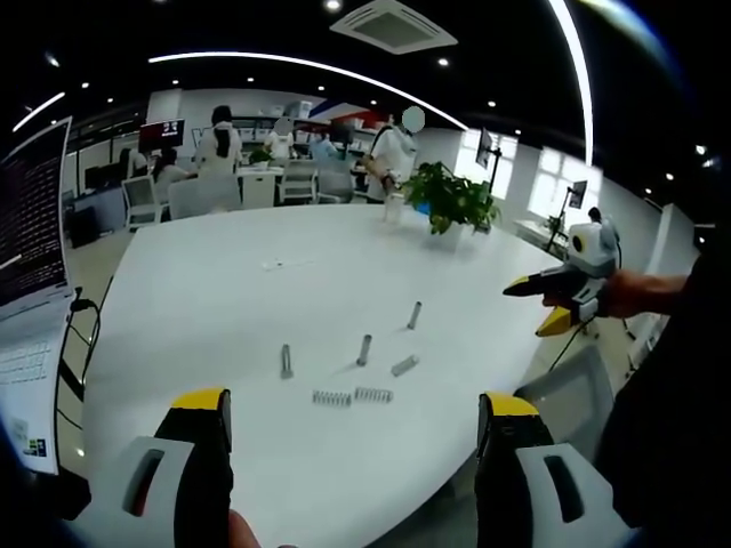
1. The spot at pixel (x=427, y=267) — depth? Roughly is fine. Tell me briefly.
From where the picture was taken, the spot at pixel (x=427, y=267) is about 74 cm away.
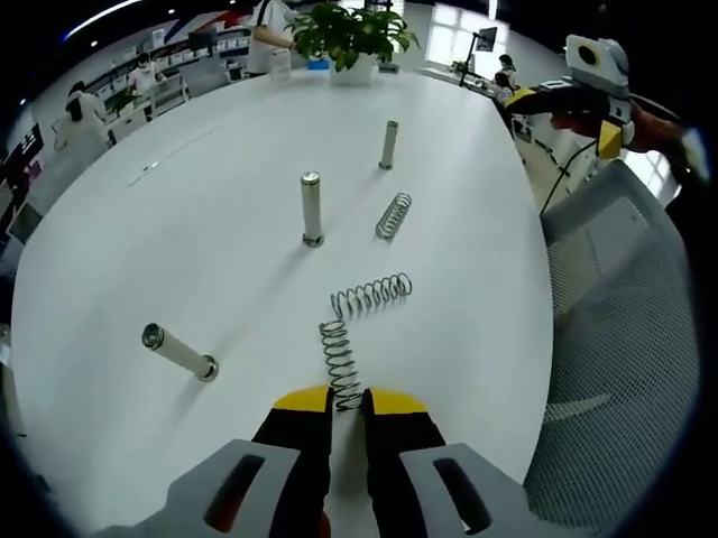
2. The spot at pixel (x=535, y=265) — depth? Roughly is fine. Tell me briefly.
From where the picture was taken, the spot at pixel (x=535, y=265) is about 19 cm away.
